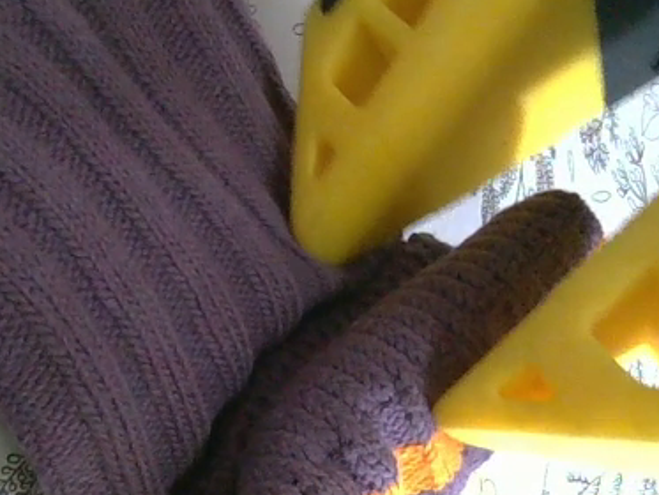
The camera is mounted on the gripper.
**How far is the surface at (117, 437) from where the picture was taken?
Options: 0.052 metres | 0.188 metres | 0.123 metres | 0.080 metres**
0.080 metres

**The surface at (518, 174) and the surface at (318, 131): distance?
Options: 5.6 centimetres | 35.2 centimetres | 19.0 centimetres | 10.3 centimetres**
10.3 centimetres

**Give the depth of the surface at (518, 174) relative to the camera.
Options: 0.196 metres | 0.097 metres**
0.196 metres

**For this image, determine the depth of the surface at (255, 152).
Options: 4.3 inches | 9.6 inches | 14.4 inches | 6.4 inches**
4.3 inches

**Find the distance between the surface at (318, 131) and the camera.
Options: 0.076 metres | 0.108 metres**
0.108 metres

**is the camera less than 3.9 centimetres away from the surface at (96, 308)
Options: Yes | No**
No

